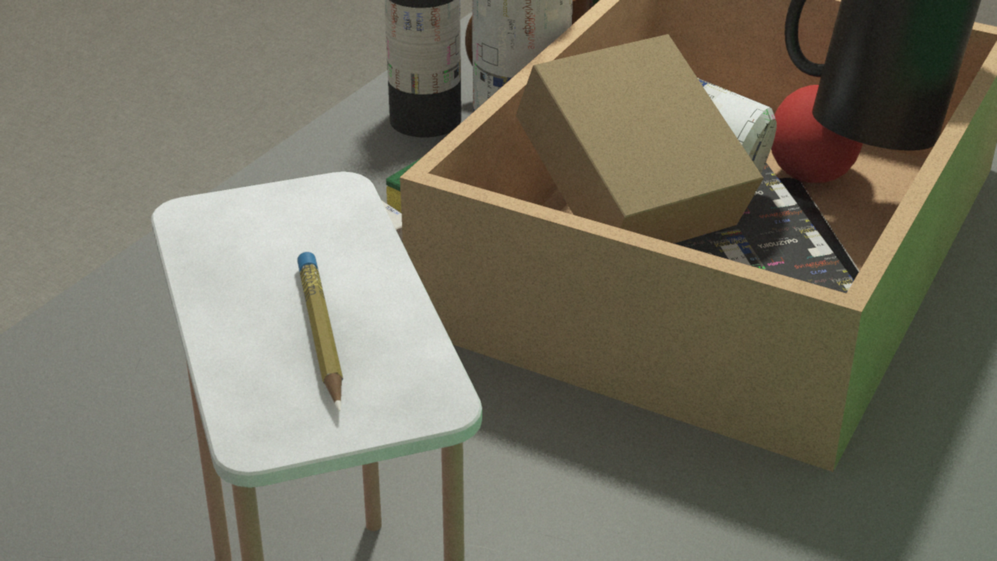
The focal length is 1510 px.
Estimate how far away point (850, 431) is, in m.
0.926
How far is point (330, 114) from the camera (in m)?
1.268
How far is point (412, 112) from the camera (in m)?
1.226
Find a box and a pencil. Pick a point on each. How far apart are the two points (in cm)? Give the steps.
Box: pixel (638, 142), depth ≈ 95.1 cm
Pencil: pixel (321, 326), depth ≈ 63.9 cm
Offset across the image ≈ 19.4 cm
Depth offset = 95.1 - 63.9 = 31.2 cm
Straight-line distance = √(offset across the image² + depth offset²) = √(19.4² + 31.2²) = 36.7 cm
